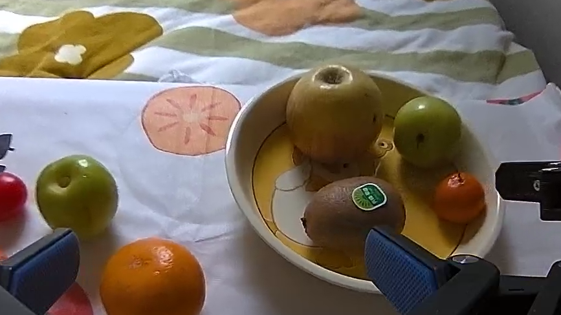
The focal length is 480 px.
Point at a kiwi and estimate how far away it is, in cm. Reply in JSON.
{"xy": [336, 219], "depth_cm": 27.9}
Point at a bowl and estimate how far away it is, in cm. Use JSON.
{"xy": [271, 179], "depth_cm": 33.9}
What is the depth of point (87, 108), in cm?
39.6
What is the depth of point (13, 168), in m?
0.345
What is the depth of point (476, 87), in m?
0.715
